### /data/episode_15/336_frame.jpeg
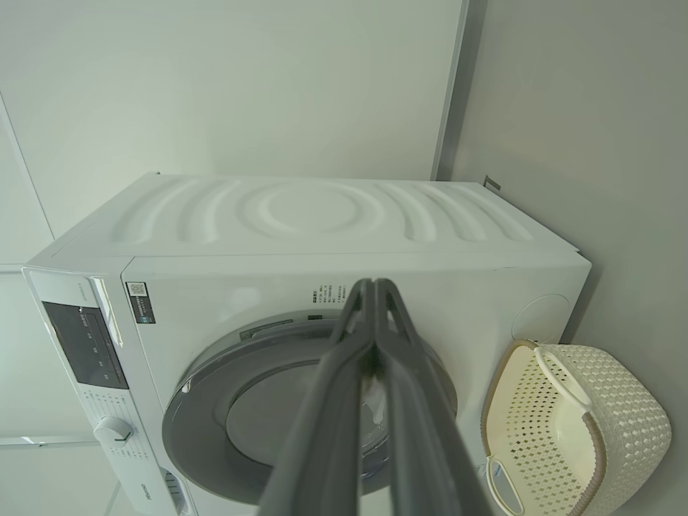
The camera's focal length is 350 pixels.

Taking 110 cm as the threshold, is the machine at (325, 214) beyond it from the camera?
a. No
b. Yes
a
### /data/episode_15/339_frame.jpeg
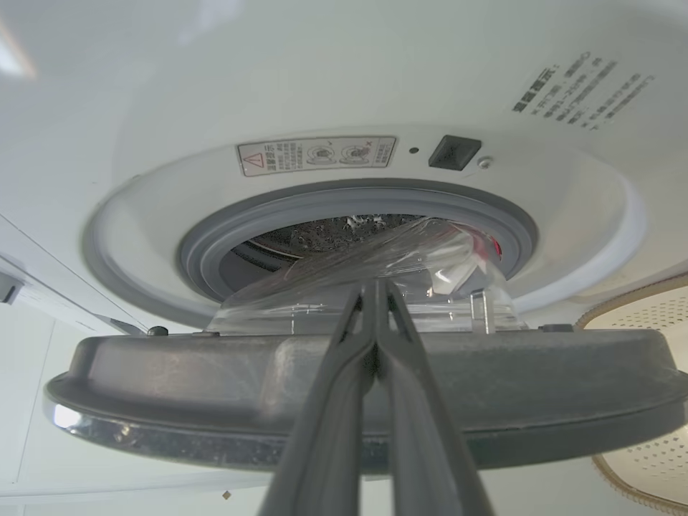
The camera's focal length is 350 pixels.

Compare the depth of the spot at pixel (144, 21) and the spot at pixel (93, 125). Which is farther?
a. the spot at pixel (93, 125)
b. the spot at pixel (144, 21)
a
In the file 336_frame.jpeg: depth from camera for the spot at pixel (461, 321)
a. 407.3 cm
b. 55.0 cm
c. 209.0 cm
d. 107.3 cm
b
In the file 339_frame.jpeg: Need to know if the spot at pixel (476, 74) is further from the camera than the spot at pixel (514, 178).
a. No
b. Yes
a
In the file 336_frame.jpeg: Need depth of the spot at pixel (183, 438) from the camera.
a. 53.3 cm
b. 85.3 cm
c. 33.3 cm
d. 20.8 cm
a
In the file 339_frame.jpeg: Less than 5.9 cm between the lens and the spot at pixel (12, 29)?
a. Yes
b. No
b
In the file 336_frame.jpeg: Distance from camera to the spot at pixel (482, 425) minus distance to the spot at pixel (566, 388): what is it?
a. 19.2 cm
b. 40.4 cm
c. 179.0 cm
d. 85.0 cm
a
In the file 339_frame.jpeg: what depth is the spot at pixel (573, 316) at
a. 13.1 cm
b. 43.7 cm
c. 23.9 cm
b
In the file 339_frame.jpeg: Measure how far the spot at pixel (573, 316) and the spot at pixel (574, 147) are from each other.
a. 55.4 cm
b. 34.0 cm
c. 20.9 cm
b
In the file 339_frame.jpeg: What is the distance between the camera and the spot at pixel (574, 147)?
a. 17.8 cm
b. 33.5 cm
a
